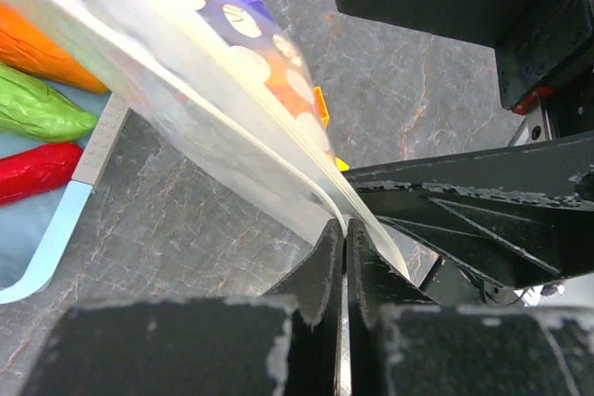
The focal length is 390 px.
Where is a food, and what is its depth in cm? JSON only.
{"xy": [15, 106], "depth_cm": 24.2}
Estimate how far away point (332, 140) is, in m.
0.389
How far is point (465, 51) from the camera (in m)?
0.531
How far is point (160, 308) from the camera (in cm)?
3.3
